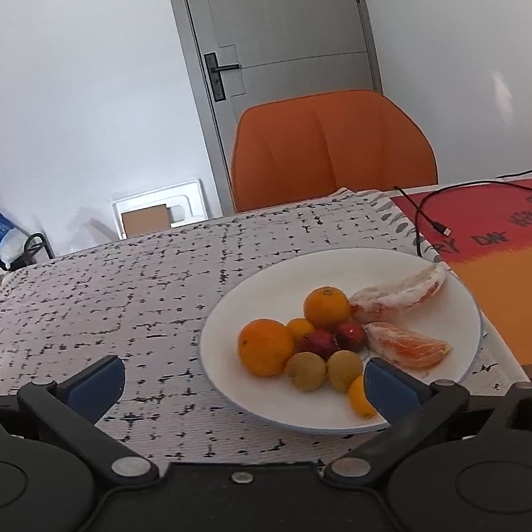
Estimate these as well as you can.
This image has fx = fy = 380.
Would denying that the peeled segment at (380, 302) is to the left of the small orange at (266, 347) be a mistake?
no
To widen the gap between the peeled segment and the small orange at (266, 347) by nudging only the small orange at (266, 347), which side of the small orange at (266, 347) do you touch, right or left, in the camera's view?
right
